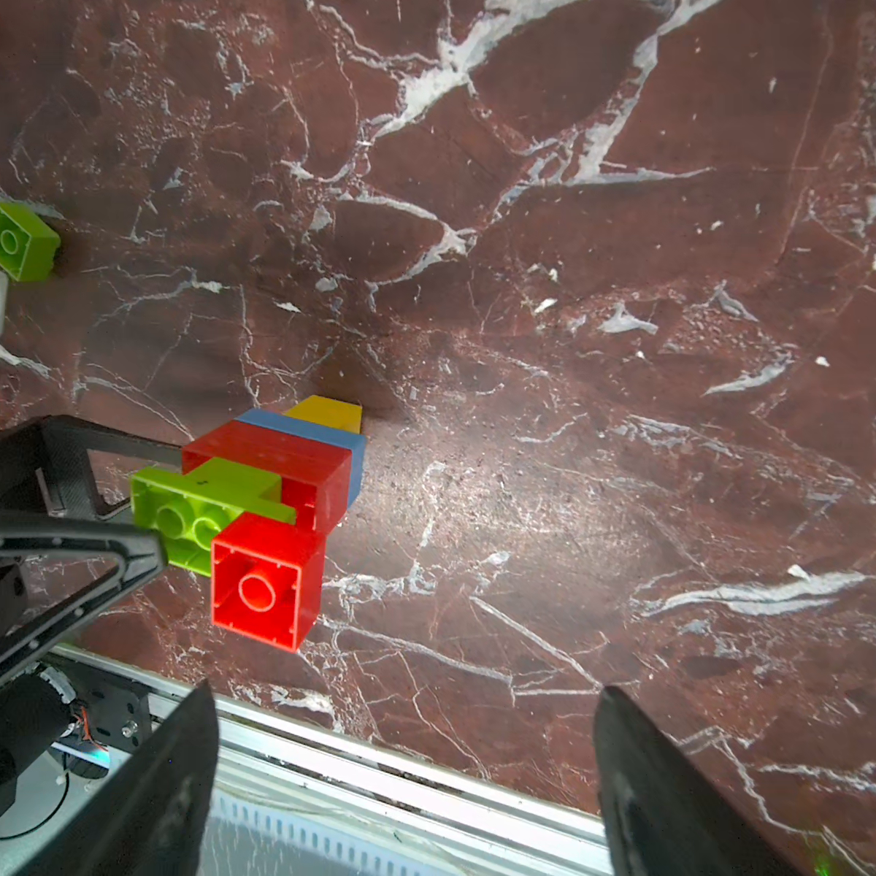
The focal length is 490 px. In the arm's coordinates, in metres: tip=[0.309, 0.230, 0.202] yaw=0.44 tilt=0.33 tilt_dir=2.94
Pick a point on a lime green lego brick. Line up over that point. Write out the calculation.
Lime green lego brick: at (22, 241)
Where the gripper would land: (498, 434)
Gap right in the picture ≈ -0.293 m
Gap up in the picture ≈ 0.096 m
Picture right, in the arm's axes = (cos(yaw), sin(yaw)) = (cos(0.44), sin(0.44)) = (0.905, 0.426)
Picture up, in the arm's axes = (-sin(yaw), cos(yaw)) = (-0.426, 0.905)
Move = gap right · picture right + gap up · picture up = -0.293 · (0.905, 0.426) + 0.096 · (-0.426, 0.905) = (-0.306, -0.038) m
Target = tip + move = (0.309, 0.230) + (-0.306, -0.038) = (0.003, 0.192) m
Distance to move = √((-0.306)² + (-0.038)²) = 0.308 m
Already lined up (within 0.02 m)? 0.308 ≥ 0.02, so no
